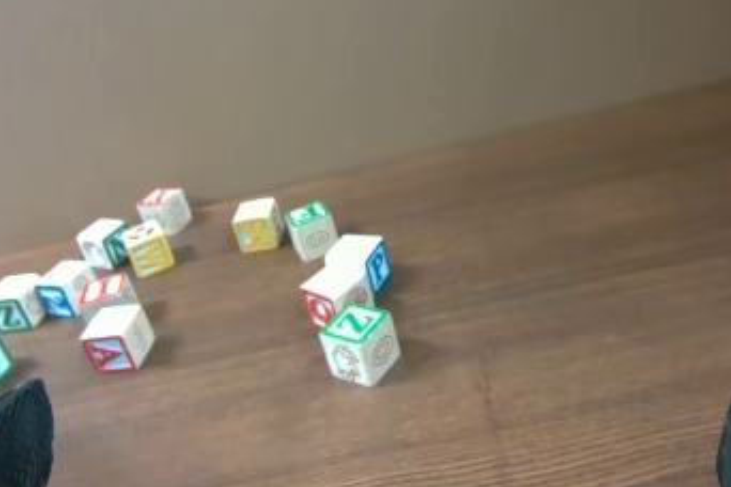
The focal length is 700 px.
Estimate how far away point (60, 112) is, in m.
0.60
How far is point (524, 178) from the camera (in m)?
0.56
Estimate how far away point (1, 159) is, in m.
0.61
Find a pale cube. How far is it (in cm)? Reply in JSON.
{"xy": [358, 340], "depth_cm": 37.1}
